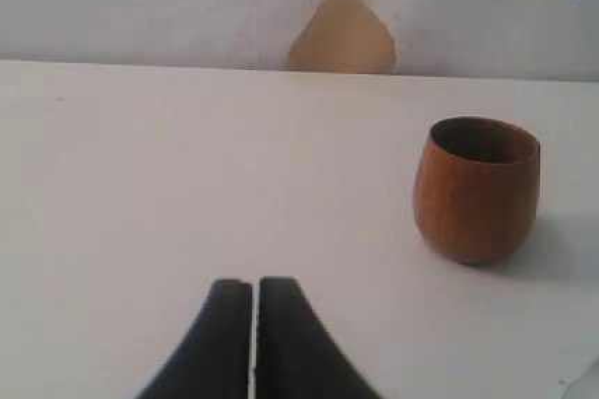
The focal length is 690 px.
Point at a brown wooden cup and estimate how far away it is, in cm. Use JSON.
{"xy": [476, 191], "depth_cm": 41.0}
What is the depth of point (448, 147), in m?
0.457
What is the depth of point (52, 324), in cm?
39.3
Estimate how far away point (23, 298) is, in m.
0.412
